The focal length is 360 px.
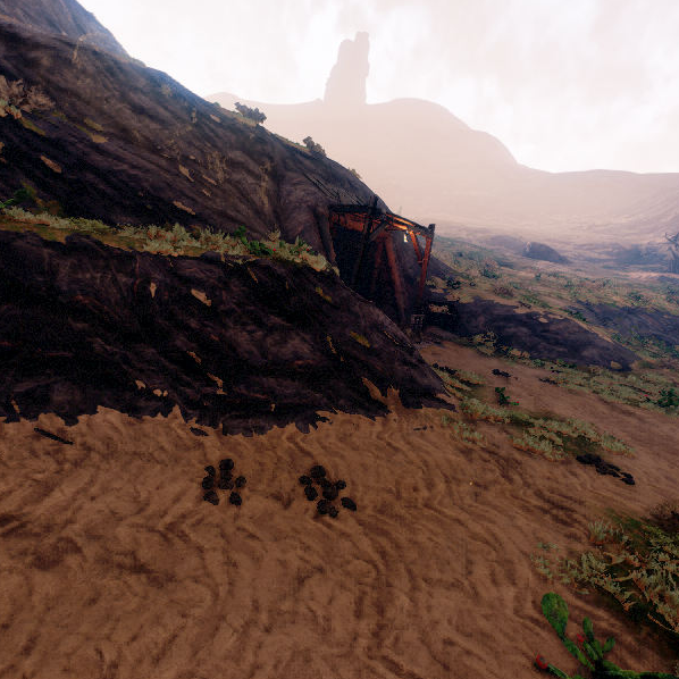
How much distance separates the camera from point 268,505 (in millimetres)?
3855

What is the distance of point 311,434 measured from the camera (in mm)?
5309

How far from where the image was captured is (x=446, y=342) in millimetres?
15929

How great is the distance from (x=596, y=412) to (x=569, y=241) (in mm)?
75371

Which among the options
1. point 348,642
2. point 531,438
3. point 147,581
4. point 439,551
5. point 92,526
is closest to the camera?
point 348,642

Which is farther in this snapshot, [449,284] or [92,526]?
[449,284]

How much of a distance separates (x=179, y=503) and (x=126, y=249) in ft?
13.7

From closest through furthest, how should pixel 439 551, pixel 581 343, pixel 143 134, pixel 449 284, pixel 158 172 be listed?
pixel 439 551 → pixel 158 172 → pixel 143 134 → pixel 581 343 → pixel 449 284

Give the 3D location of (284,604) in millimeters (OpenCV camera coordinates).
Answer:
(-426, 2053, 2803)

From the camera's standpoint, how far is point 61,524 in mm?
3065

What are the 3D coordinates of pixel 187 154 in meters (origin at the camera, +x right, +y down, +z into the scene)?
(-4.74, -5.77, 11.41)

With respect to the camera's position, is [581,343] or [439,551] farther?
[581,343]

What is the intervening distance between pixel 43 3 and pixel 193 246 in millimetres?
38228

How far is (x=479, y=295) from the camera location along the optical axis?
1882 cm

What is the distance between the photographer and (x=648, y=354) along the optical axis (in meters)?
20.1

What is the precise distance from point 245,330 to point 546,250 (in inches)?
2391

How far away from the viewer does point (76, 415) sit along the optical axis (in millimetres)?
4051

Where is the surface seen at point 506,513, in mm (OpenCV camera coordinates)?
(2070, 2153, 4468)

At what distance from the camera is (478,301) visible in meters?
18.3

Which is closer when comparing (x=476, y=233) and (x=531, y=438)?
(x=531, y=438)

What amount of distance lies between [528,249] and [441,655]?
209ft

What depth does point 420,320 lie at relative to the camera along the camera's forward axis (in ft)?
49.4

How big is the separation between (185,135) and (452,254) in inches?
1349
